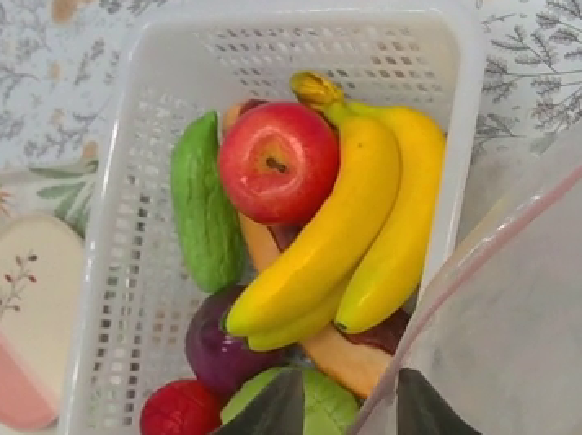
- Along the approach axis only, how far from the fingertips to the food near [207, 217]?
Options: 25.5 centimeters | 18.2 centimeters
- 25.5 centimeters
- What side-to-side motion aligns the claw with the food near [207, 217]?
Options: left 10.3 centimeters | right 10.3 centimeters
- left 10.3 centimeters
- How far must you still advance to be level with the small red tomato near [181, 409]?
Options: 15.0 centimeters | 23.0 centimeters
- 15.0 centimeters
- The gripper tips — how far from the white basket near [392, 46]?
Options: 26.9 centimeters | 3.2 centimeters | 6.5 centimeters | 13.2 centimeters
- 26.9 centimeters
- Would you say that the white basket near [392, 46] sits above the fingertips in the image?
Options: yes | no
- yes
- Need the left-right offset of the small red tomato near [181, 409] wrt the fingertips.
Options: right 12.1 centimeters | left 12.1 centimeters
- left 12.1 centimeters
